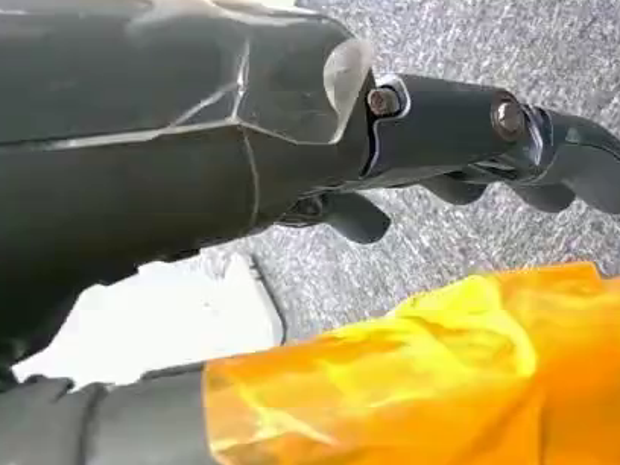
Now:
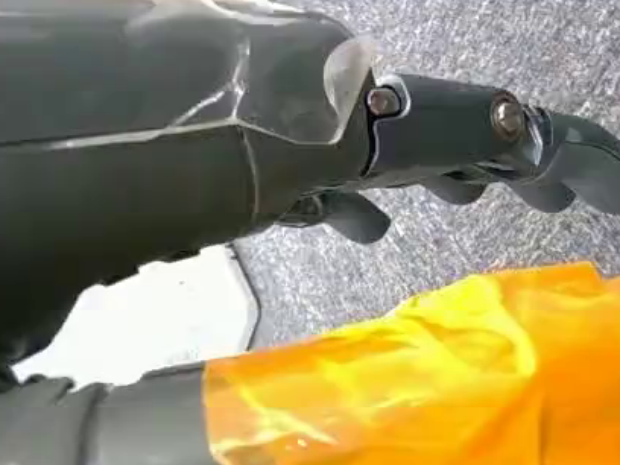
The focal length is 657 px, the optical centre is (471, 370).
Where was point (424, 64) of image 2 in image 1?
[447, 72]
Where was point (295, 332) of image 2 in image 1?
hidden
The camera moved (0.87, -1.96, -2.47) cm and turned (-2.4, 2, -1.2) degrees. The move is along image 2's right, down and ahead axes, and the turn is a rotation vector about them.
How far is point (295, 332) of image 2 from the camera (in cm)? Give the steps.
In image 1: hidden, so can't triangulate
Estimated depth ≈ 116.8 cm
